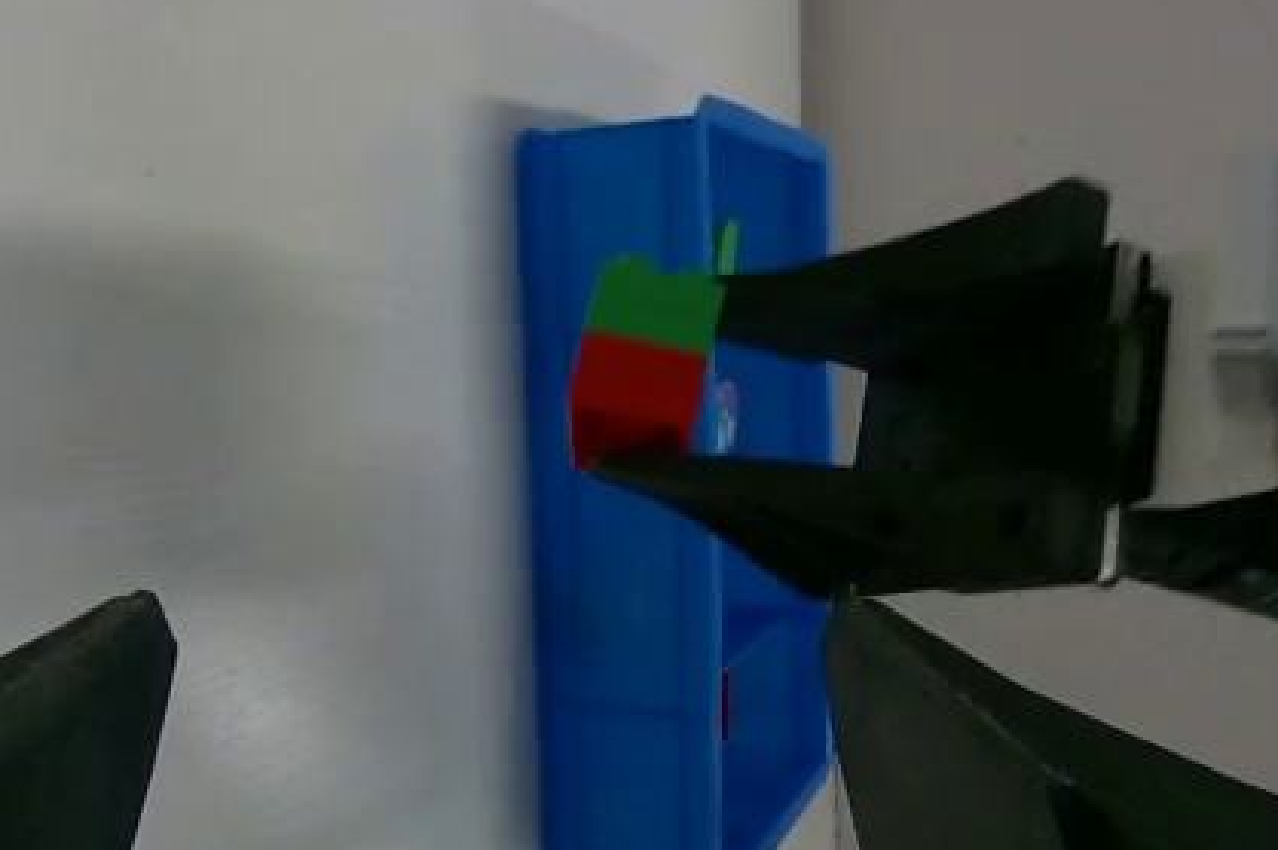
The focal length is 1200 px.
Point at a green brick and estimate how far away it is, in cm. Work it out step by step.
Position in the image: (649, 304)
Edges: (596, 289), (715, 317)
Apparent size = sqrt((715 - 596)^2 + (317 - 289)^2) = 122 px
Real size ≈ 3.0 cm
Depth = focal length * real size / apparent size = 1200 * 3.0 / 122 = 29.5 cm
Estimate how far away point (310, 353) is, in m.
0.39
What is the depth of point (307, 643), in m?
0.39
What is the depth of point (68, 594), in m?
0.30
